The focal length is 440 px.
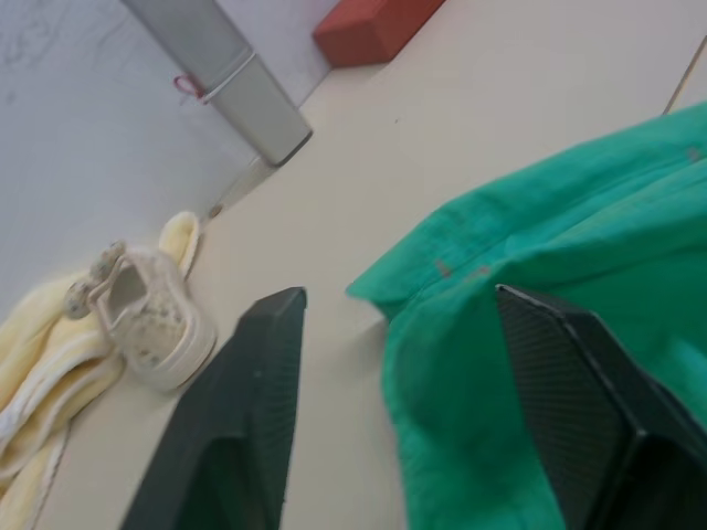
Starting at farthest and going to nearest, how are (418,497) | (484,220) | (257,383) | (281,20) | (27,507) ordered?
(281,20) → (27,507) → (484,220) → (418,497) → (257,383)

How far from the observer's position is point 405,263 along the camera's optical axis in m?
0.21

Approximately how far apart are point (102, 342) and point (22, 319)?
111 mm

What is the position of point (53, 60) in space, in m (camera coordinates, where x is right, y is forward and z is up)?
(-0.291, 0.425, 0.200)

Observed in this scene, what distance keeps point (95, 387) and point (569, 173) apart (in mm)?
424

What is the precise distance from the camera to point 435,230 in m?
0.21

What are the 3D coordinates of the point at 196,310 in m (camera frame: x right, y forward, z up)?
(-0.132, 0.378, -0.043)

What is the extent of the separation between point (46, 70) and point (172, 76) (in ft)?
0.40

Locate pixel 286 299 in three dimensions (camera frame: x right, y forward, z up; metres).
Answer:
(-0.012, 0.086, -0.008)

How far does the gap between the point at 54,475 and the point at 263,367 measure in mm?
426

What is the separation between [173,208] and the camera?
517mm

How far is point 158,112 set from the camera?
0.49 metres

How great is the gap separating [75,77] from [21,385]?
0.31 meters

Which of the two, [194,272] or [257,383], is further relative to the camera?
[194,272]

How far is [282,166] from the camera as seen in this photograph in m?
0.51

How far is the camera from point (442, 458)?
14.8 cm

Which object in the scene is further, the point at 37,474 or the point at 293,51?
the point at 293,51

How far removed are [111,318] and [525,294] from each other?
1.161ft

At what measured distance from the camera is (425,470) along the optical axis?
5.83 inches

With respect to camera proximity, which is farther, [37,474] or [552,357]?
[37,474]

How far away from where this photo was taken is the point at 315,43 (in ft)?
1.92

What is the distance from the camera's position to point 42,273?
1.462ft

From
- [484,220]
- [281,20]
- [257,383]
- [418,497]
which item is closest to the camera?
[257,383]
